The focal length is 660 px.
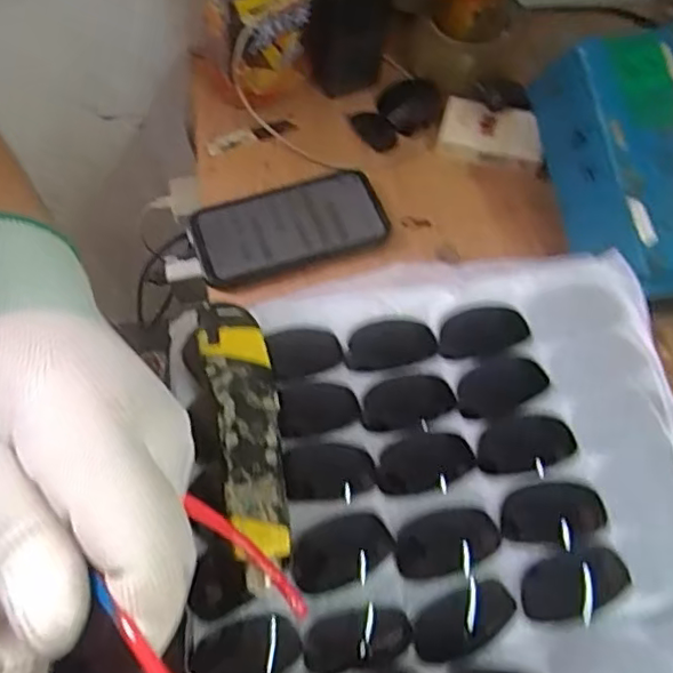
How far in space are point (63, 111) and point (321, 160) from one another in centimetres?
34.8

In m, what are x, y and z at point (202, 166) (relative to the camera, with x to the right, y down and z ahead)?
(-0.131, -0.165, 0.618)

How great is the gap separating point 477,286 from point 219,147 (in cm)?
30.7

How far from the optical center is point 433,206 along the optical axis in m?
0.602

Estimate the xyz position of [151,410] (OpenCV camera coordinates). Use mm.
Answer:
(-53, 21, 184)

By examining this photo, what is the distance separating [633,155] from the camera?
49.6 cm

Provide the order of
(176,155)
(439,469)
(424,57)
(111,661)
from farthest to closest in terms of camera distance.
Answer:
(176,155) > (424,57) > (439,469) > (111,661)

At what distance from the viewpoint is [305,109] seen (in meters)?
0.652

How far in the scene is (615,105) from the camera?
0.505 metres

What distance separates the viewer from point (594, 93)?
504mm

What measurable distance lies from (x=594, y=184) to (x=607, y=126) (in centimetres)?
4.8

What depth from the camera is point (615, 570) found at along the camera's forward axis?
39.5cm

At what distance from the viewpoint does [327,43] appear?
0.590 meters

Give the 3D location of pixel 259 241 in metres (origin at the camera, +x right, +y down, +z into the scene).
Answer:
(-0.070, -0.084, 0.572)

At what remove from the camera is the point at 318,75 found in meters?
0.634

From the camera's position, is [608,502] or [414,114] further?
[414,114]

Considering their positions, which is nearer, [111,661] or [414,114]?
[111,661]

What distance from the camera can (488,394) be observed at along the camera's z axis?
409 millimetres

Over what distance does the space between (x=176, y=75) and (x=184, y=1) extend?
4.48 inches

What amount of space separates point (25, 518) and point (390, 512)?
0.799ft

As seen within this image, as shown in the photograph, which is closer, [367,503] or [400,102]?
[367,503]

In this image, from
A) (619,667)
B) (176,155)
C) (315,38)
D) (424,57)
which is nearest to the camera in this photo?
(619,667)

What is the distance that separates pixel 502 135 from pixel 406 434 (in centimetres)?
35.2
